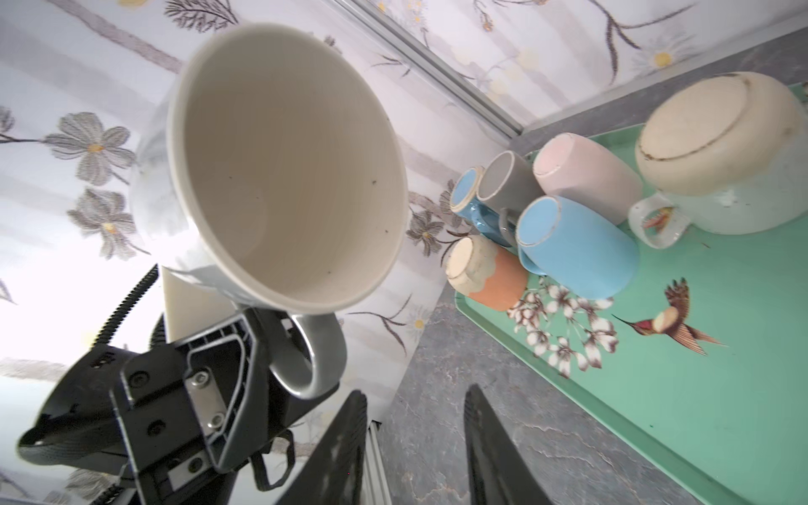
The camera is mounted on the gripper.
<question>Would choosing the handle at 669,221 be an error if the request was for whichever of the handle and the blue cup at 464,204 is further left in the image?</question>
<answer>Yes.</answer>
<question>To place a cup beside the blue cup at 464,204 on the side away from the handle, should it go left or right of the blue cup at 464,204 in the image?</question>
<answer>Left.</answer>
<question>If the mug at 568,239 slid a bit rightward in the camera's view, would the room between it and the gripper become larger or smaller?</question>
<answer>Larger.</answer>
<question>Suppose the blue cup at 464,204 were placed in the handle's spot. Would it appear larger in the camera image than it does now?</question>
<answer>Yes.</answer>
